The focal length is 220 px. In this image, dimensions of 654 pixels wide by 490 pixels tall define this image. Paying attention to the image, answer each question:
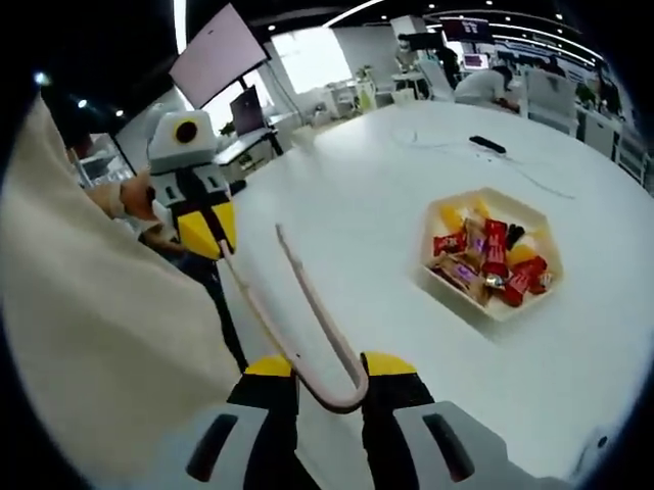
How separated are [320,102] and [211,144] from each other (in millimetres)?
5284

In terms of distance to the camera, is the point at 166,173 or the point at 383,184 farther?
the point at 383,184

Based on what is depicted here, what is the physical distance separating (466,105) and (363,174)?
810mm

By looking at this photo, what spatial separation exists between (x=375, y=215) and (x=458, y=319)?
220mm

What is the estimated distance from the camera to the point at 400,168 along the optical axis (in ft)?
1.451

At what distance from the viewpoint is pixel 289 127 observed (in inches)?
85.06

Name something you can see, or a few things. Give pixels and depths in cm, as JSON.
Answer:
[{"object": "hexagonal tray", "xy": [487, 309], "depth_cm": 18.0}]

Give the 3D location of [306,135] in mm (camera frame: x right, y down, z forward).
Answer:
(-91, -441, 722)

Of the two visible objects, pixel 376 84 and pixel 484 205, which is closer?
pixel 484 205

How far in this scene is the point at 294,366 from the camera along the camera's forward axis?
85 mm

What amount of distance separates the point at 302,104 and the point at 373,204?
198.04 inches

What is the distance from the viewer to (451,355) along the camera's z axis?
17.8 cm

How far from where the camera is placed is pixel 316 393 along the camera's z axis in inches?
2.80

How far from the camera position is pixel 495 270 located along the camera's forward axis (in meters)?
0.198

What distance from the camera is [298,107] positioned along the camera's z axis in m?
4.103

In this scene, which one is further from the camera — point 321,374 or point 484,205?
point 484,205

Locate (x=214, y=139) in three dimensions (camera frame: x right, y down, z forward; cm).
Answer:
(-12.7, -12.4, 18.8)

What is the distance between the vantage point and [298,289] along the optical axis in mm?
309
